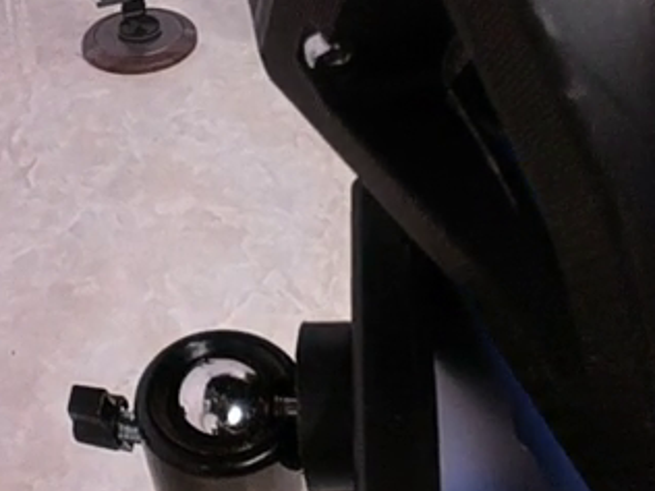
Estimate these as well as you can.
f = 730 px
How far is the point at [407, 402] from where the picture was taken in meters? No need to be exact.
0.10m

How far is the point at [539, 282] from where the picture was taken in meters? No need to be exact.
0.07m

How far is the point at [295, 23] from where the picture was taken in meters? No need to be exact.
0.08m

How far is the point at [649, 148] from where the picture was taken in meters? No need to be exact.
0.05m

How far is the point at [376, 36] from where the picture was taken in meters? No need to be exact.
0.08m

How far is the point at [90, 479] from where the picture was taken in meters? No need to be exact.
0.32m

